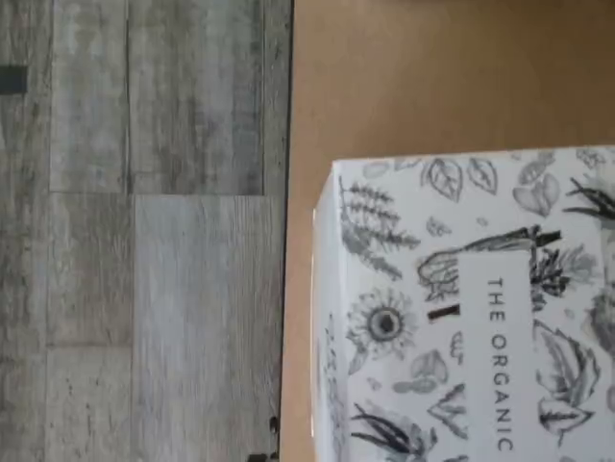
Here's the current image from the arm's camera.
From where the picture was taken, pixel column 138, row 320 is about 0.373 m away.
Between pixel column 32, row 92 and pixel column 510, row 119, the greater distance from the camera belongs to pixel column 32, row 92.
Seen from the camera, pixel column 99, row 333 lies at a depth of 0.372 m.
